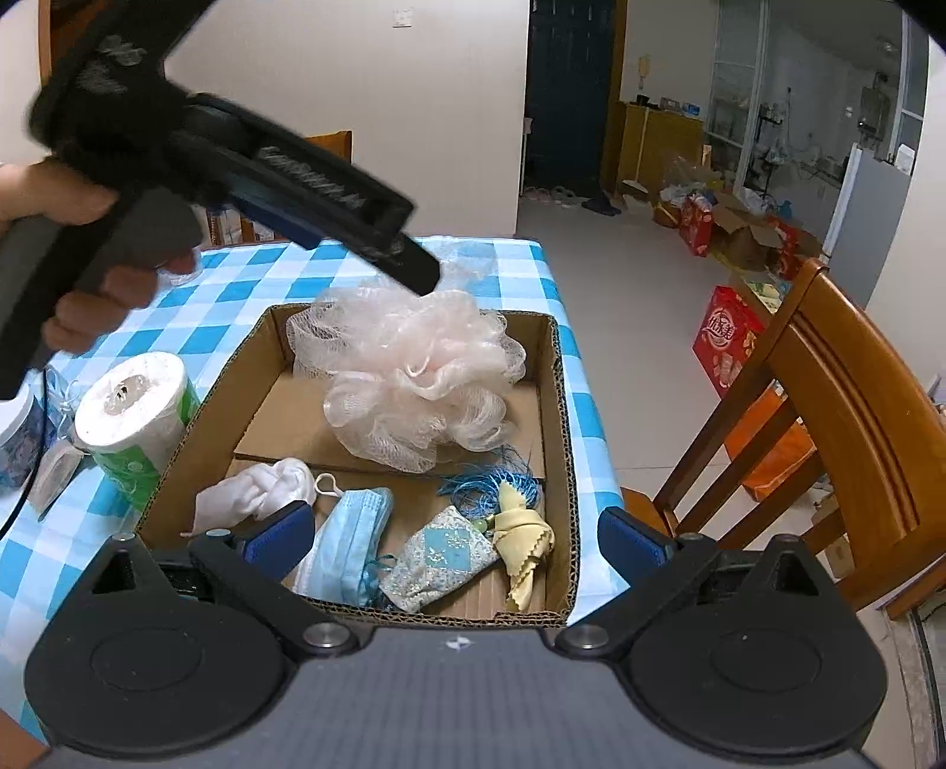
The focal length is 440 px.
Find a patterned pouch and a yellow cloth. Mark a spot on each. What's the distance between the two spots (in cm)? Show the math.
Patterned pouch: at (437, 556), depth ≈ 25.0 cm
Yellow cloth: at (524, 532), depth ≈ 24.8 cm
Gap in the image plane ≈ 5.3 cm
Depth gap = 25.0 − 24.8 = 0.2 cm
Distance = √(gap in the image plane² + depth gap²) = √(5.3² + 0.2²) = 5.3 cm
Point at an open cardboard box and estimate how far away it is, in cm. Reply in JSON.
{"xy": [559, 414], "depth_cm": 28.2}
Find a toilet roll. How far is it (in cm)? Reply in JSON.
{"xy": [133, 414], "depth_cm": 24.0}
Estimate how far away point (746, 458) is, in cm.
51.8
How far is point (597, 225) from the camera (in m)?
2.749
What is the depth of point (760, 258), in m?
2.398
